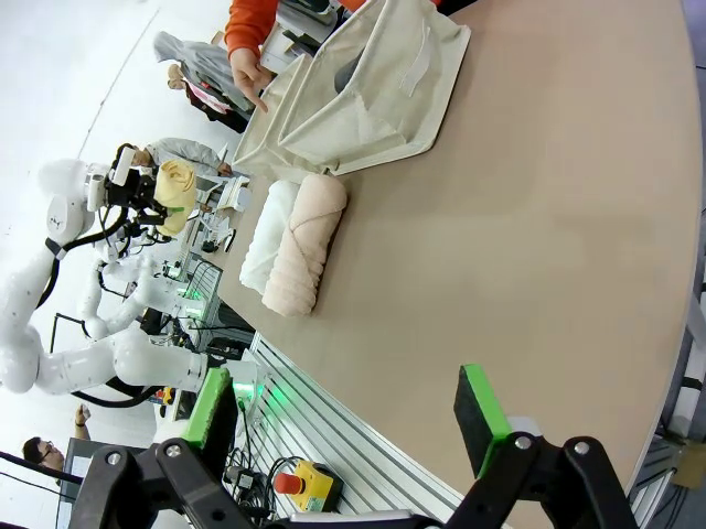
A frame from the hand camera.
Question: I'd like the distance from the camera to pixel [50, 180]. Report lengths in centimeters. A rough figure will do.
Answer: 65 cm

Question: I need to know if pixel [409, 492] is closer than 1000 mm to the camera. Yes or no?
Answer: yes

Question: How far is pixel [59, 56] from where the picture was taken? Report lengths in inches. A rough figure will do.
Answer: 153 in

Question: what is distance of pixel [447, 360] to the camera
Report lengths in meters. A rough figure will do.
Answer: 0.34 m

